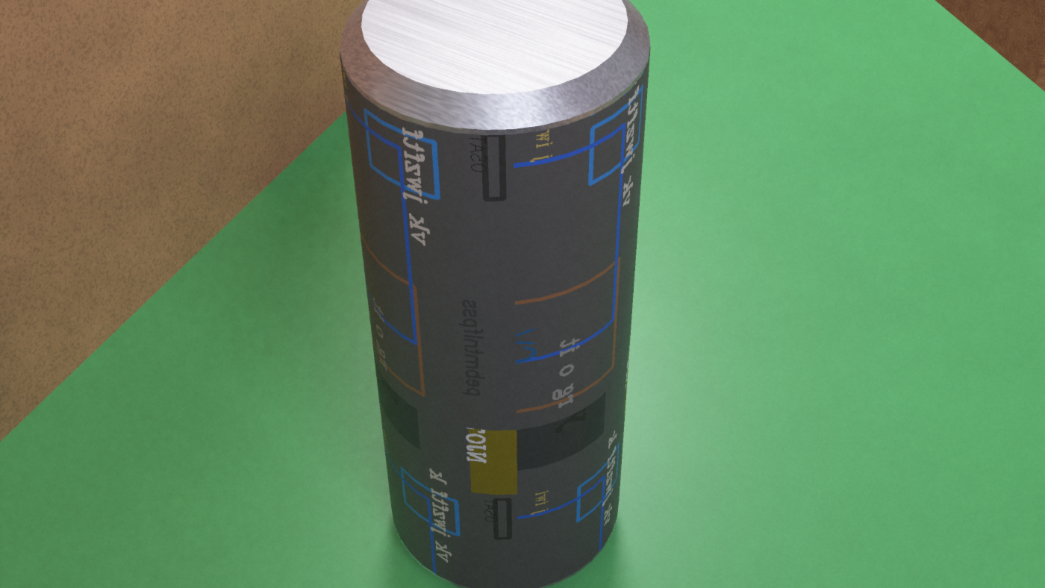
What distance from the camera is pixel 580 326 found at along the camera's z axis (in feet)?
0.820

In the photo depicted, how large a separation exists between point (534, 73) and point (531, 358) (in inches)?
2.24

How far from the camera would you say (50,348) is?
0.345m

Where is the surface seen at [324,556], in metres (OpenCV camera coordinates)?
(-0.045, 0.060, 0.313)

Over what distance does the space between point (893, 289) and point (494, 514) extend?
0.153 m

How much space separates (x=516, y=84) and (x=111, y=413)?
177 millimetres

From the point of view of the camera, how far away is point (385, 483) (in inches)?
12.92

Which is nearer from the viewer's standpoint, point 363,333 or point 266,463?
point 266,463

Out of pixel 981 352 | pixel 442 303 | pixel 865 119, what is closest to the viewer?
pixel 442 303

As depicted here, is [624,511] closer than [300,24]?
Yes

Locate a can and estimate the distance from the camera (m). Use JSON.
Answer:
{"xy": [499, 270], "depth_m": 0.234}

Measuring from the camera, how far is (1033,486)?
0.327m

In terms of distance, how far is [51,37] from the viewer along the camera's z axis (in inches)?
12.21

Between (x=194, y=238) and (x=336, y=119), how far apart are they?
73mm

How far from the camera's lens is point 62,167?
0.327 metres

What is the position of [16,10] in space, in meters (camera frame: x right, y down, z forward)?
(-0.111, -0.062, 0.298)

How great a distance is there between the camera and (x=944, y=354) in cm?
35.9

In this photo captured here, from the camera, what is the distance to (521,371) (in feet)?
0.827
